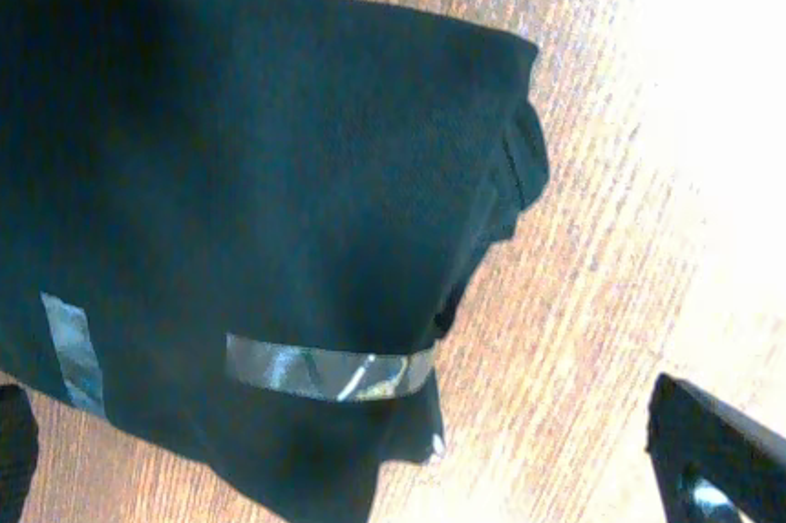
1. To point the jaws dead-on at the black cloth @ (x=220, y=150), how much should they move horizontally and vertically in the tool frame, in cm? Format: JSON Count right and up as positive.
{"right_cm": -2.1, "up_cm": 2.8}
